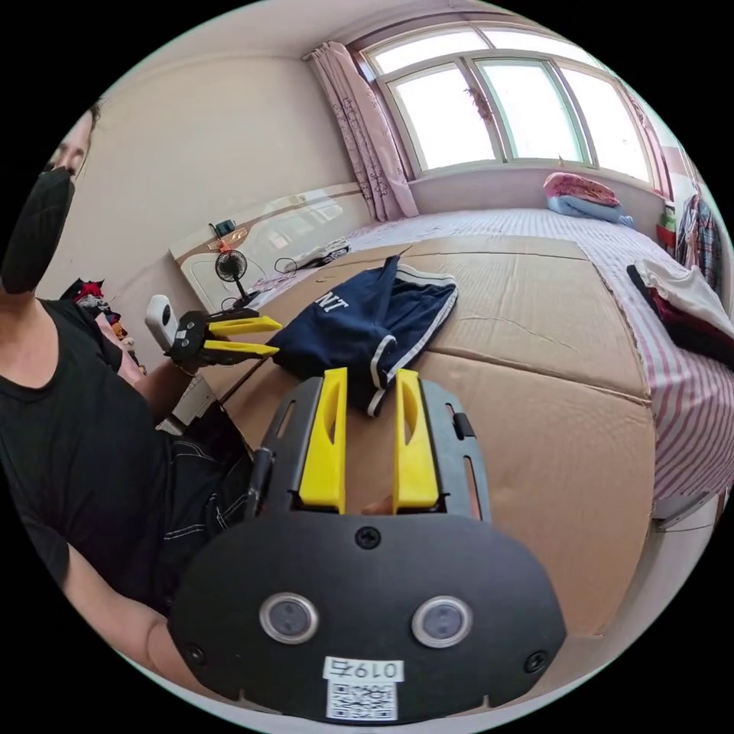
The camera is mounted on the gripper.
Q1. how far the spot at pixel (423, 332) from the spot at pixel (423, 322)
Give it in cm. No need to be exact.
A1. 3 centimetres

Q2. Find the depth of the spot at pixel (478, 358). Give it in cm. No need to be exact.
A2. 34 centimetres

Q3. Q: distance between the spot at pixel (273, 269) and the spot at pixel (547, 463) in cm? No need to be exact.
A3. 233 centimetres

